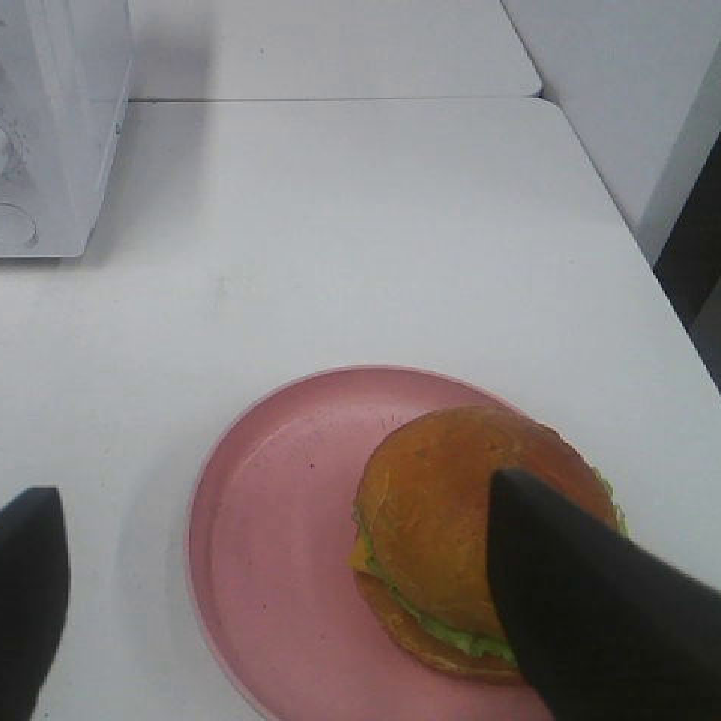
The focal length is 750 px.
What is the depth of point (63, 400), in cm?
45.8
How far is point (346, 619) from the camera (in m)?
0.359
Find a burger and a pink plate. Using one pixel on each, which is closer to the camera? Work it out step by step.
Burger: at (433, 509), depth: about 29.6 cm
Pink plate: at (268, 556), depth: about 38.2 cm
Depths: 29.6 < 38.2
Closer: burger
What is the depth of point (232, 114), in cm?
69.3
